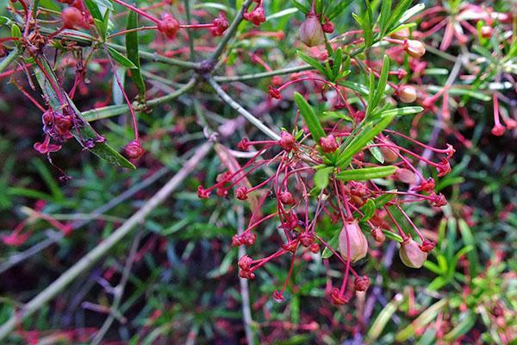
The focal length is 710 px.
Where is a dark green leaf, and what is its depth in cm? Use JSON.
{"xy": [366, 173], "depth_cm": 16.3}
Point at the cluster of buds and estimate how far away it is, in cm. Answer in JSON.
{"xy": [331, 203], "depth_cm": 18.4}
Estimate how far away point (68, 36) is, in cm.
17.7
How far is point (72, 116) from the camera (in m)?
0.169
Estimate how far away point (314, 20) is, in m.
0.188
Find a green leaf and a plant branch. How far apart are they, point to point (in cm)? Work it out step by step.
Green leaf: at (84, 124), depth ~ 17.0 cm
Plant branch: at (243, 110), depth ~ 18.6 cm
Difference across the image ~ 3.8 cm
Depth difference = 18.6 - 17.0 = 1.6 cm
Total distance = sqrt(difference across the image**2 + depth difference**2) = sqrt(3.8**2 + 1.6**2) = 4.1 cm
